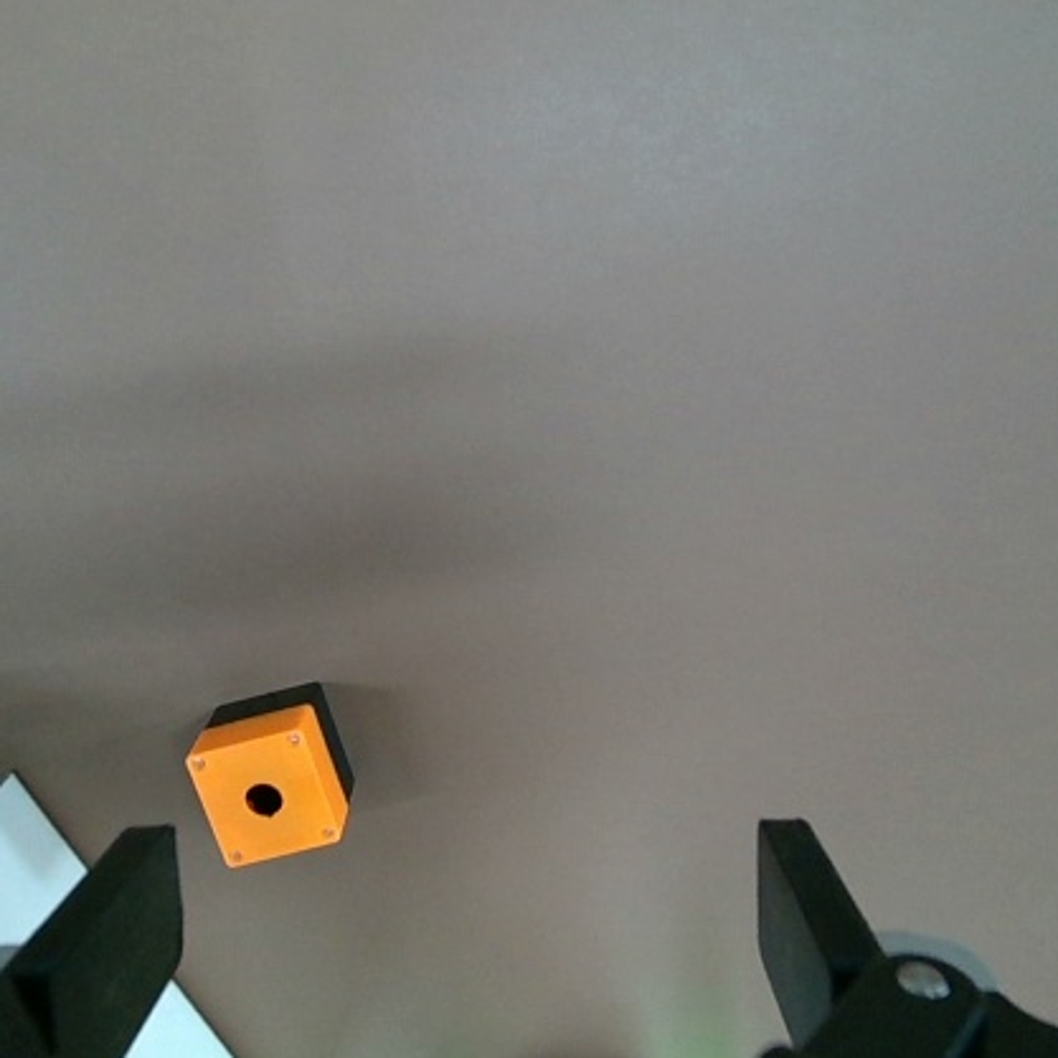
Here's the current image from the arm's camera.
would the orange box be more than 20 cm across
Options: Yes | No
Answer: No
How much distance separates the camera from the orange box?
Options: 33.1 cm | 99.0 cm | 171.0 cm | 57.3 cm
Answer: 57.3 cm
